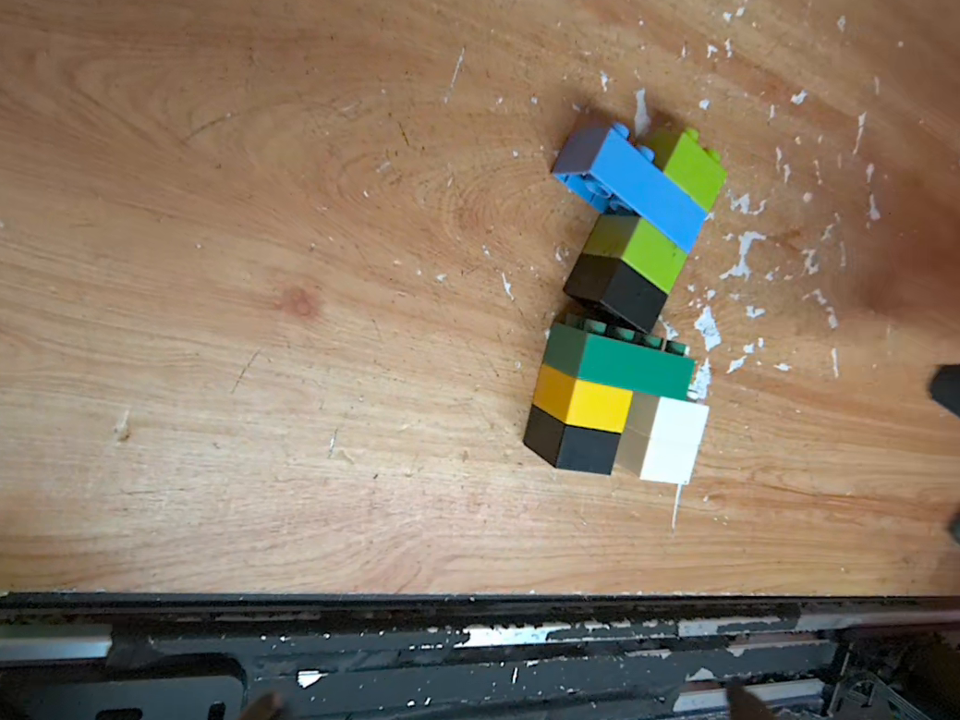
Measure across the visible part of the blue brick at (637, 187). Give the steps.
Actual span ≈ 7.0 cm
Edge pixels: (571, 137), (698, 234)
Apparent span = √((698 - 571)² + (234 - 137)²) = 160 px
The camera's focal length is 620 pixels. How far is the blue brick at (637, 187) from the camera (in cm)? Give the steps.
Distance from the camera = focal length · actual span / apparent span = 620 · 7.0 / 160 = 27.1 cm
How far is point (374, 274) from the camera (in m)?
0.252
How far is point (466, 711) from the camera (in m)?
0.323
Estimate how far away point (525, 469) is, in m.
0.302
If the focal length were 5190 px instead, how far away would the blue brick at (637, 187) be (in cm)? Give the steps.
Distance from the camera = focal length · actual span / apparent span = 5190 · 7.0 / 160 = 227.1 cm
